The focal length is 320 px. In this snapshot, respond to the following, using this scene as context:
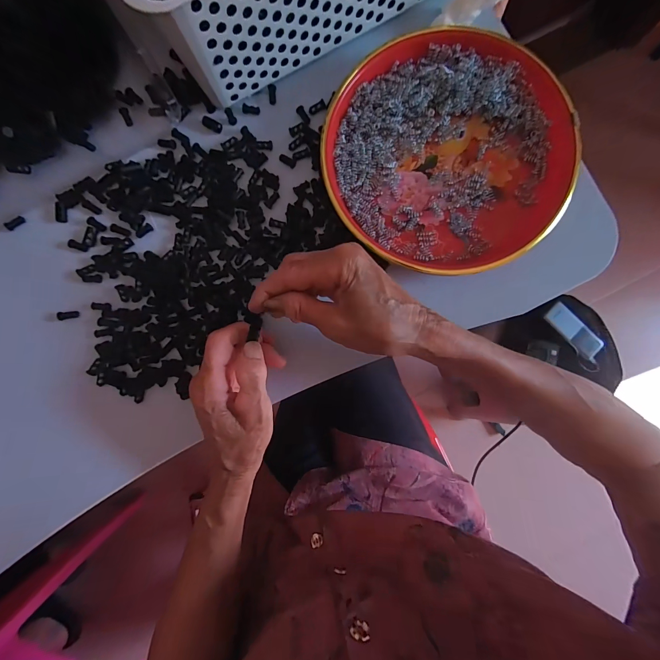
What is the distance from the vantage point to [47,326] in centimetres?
39.2

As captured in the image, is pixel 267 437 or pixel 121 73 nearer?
pixel 267 437

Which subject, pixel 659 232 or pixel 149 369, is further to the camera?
pixel 659 232

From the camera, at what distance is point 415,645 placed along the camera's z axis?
0.192 metres

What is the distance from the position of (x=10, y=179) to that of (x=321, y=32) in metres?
0.322

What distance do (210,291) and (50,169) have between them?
195 mm

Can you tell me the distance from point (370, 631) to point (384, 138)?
0.381 m

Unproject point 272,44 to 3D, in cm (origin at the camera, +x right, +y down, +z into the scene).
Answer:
(-4.9, -24.4, 27.5)

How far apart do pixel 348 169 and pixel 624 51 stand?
157.4 centimetres

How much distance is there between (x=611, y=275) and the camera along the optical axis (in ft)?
4.987

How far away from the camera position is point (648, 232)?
1350 millimetres

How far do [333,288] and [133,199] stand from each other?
0.770 ft

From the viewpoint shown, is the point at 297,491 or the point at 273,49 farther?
the point at 297,491

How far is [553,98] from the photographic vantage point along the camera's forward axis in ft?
0.938

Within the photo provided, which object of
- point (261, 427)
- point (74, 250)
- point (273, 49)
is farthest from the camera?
point (74, 250)

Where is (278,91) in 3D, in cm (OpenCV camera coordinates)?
(-5.1, -23.6, 31.8)

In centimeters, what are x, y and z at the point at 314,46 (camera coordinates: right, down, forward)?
(-1.4, -26.3, 29.8)

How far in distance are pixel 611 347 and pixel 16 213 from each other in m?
0.975

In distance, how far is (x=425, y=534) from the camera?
27.8 cm

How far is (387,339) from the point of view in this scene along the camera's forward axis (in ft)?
0.684

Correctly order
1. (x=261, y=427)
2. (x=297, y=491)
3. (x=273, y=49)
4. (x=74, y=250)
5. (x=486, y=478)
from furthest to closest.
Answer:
(x=486, y=478) → (x=297, y=491) → (x=74, y=250) → (x=273, y=49) → (x=261, y=427)

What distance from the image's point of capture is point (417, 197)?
0.304m

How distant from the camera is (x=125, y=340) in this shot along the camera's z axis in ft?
0.989
